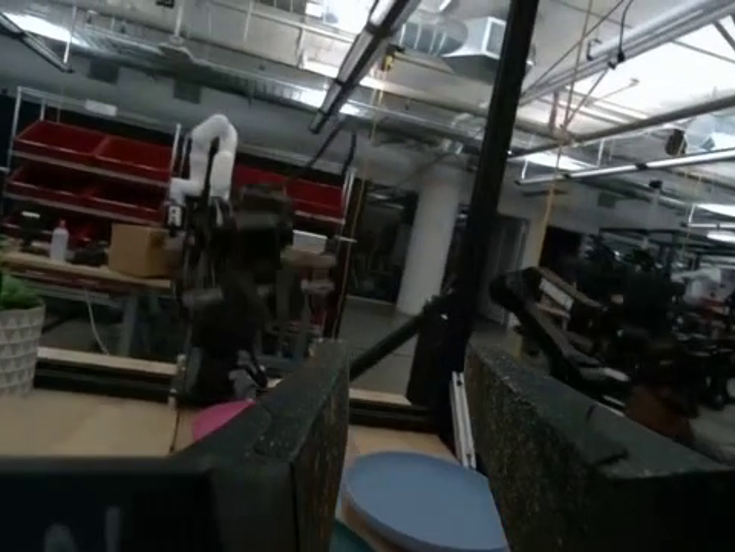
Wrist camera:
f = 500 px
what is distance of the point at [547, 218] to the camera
5.25 metres
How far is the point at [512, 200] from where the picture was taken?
5.26 metres
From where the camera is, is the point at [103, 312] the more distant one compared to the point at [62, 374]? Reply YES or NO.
YES
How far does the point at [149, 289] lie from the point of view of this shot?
2.53 metres
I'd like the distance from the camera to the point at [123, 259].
2.67 metres
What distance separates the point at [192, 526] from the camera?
0.04 metres
